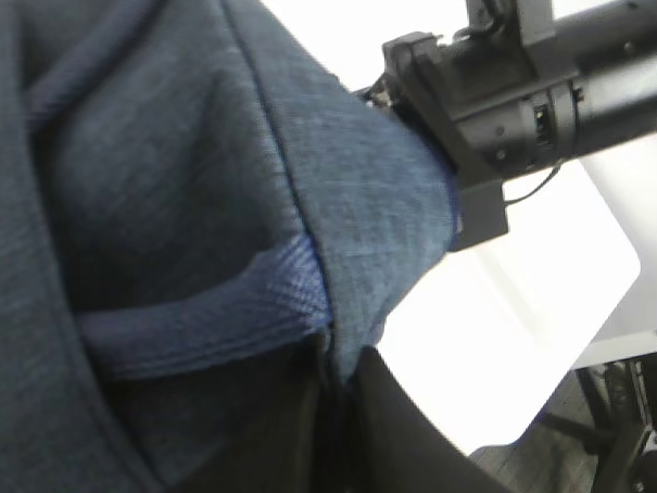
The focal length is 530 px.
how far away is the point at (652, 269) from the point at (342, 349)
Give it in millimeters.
483 mm

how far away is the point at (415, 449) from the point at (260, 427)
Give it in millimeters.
24 mm

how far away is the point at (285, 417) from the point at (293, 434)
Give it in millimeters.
5 mm

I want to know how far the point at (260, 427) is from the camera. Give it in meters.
0.083 m

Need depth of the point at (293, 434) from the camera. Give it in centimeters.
7.9 cm

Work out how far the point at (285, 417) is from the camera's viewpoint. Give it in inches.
3.3 in

